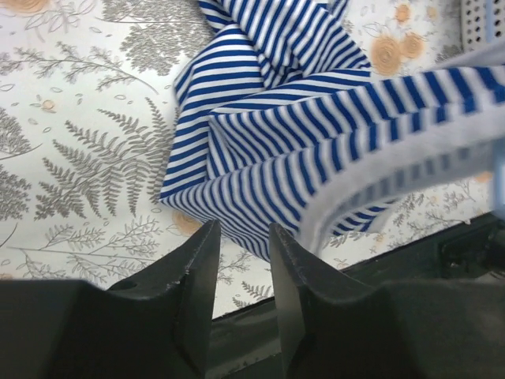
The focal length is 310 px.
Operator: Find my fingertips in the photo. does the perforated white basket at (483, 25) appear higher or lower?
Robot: The perforated white basket at (483, 25) is higher in the photo.
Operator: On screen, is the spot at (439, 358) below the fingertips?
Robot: Yes.
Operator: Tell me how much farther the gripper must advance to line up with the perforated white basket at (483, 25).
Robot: Something like 29.3 centimetres.
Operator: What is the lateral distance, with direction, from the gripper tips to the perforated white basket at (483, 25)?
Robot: Looks like 27.2 centimetres right.
